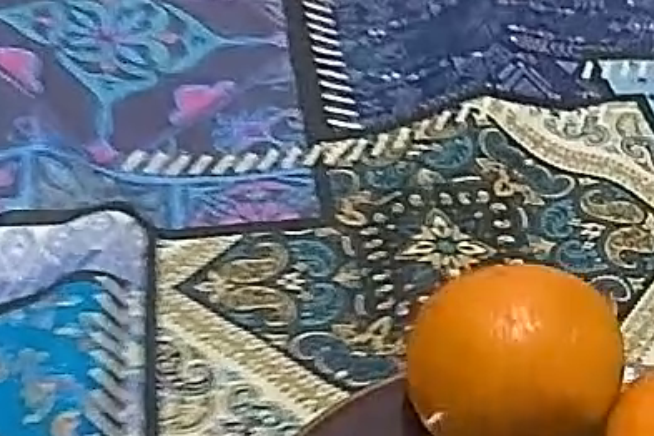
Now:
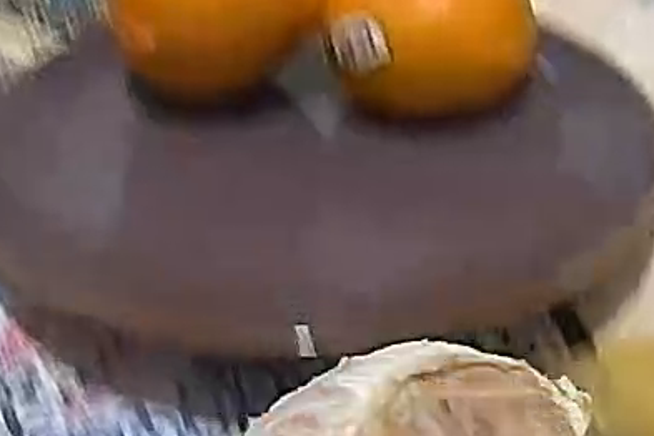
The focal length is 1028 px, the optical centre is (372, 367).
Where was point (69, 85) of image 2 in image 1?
out of view
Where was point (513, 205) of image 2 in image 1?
out of view
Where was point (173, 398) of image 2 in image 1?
out of view
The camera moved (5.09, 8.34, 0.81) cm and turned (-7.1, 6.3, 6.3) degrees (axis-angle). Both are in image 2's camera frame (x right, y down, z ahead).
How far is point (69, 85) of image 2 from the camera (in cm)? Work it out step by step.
Match in image 1: out of view, so can't triangulate
Estimated depth ≈ 29.7 cm
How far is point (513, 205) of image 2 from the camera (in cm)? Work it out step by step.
Match in image 1: out of view, so can't triangulate
Estimated depth ≈ 27.0 cm
